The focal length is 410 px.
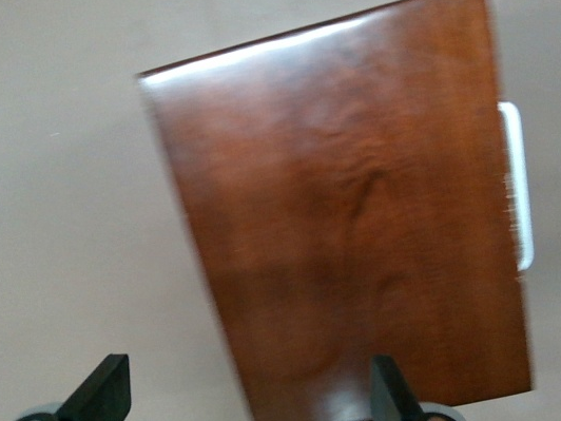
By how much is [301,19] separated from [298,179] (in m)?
0.259

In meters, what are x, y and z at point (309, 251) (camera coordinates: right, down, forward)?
(0.023, 0.033, 0.333)

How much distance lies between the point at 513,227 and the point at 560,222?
0.920ft

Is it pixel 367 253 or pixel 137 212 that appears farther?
pixel 137 212

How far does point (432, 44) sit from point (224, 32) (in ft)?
0.913

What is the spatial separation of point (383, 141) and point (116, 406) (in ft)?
0.812

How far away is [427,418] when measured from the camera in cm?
10.8

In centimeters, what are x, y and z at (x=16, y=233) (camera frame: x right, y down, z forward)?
(-36.4, 3.2, 55.5)

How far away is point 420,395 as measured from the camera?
366 mm

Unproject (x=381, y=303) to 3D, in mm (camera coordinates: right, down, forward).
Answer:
(84, 78, 343)

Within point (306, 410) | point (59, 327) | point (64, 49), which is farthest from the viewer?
point (59, 327)

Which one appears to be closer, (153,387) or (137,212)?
(137,212)

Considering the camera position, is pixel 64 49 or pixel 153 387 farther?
pixel 153 387

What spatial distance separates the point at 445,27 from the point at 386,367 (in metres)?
0.251

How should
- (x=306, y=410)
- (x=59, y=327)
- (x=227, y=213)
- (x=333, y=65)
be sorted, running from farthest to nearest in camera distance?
(x=59, y=327), (x=306, y=410), (x=227, y=213), (x=333, y=65)

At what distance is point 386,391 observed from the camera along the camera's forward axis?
12.4 centimetres

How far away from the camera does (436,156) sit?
0.311 metres

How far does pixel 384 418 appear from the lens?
0.423ft

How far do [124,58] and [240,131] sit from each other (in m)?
0.274

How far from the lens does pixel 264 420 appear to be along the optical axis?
37.7 cm

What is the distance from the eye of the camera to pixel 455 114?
30.3 centimetres

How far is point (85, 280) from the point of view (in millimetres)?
570

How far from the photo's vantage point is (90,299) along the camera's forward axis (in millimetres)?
577
